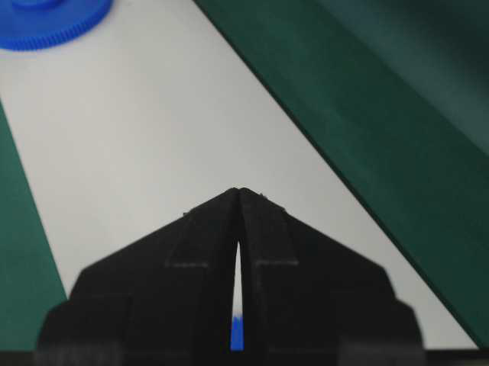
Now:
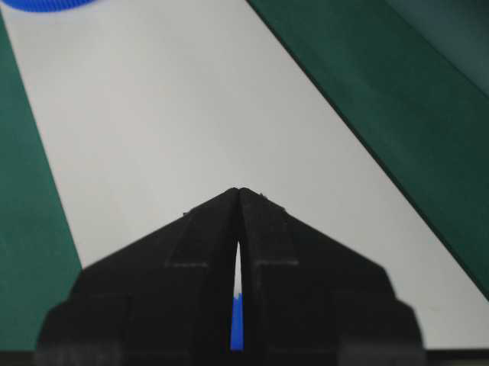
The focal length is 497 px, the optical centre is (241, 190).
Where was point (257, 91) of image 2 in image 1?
[233, 122]
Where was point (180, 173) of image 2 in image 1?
[162, 203]
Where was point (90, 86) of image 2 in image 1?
[73, 120]
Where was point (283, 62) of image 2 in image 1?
[258, 94]
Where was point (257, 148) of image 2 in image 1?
[235, 177]
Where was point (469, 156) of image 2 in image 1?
[434, 180]
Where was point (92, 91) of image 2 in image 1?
[75, 125]
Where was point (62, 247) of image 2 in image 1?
[48, 278]
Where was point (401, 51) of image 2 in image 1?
[369, 82]
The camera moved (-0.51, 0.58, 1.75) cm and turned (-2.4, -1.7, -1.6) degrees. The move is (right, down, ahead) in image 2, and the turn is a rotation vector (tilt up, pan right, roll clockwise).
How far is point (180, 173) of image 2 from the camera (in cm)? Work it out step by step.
Same point in image 1: (162, 203)
Lens distortion: small
Without the rotation = (162, 203) rotated by (2.4, 1.7, 1.6) degrees = (177, 180)
Disparity in y = 180 - 173 = 7 px, too small to triangulate
Estimated depth ≈ 38.9 cm
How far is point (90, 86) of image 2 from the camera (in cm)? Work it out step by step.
Same point in image 1: (73, 120)
Lens distortion: small
Without the rotation = (73, 120) rotated by (2.4, 1.7, 1.6) degrees = (90, 95)
Disparity in y = 95 - 86 = 9 px, too small to triangulate
Estimated depth ≈ 46.2 cm
